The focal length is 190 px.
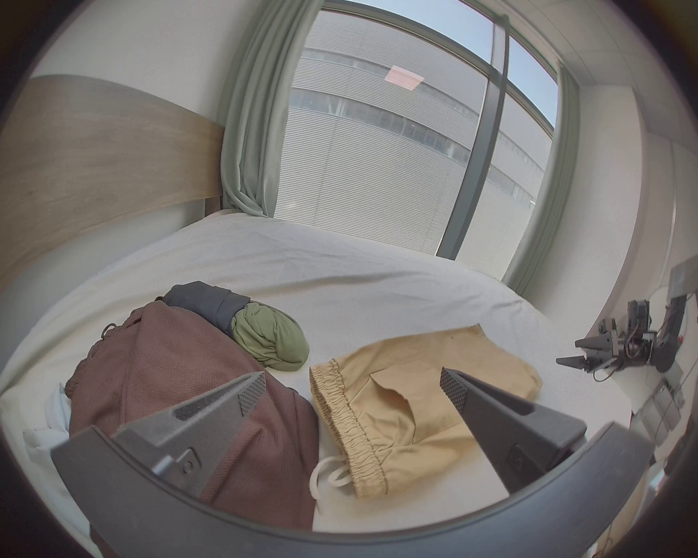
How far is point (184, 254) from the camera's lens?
0.42 meters

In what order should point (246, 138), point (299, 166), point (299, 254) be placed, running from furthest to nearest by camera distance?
point (299, 166), point (246, 138), point (299, 254)

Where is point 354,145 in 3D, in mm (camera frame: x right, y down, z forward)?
(36, -829, 1010)

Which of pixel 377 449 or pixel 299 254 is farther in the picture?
pixel 299 254

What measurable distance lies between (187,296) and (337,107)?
1260 mm

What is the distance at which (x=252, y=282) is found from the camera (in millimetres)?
403

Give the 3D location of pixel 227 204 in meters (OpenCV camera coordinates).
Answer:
(-0.683, -0.419, 0.900)

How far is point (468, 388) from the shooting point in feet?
0.21

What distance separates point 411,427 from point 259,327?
235mm

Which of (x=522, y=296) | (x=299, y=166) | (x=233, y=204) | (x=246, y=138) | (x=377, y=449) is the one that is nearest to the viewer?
(x=377, y=449)

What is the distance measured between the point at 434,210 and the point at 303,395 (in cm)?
144.7

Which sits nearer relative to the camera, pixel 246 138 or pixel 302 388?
pixel 302 388

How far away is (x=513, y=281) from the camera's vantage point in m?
1.39

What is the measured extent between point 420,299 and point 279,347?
44.1 centimetres

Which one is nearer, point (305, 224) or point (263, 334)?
point (263, 334)

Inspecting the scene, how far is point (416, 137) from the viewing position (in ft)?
3.36

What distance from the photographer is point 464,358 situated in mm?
341

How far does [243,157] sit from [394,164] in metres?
0.91

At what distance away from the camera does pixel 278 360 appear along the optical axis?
246 mm

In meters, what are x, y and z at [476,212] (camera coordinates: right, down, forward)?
(0.971, -0.510, 1.224)

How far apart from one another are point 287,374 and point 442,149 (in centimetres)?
154.4

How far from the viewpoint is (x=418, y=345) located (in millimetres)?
325

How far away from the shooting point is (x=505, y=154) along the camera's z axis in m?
1.03
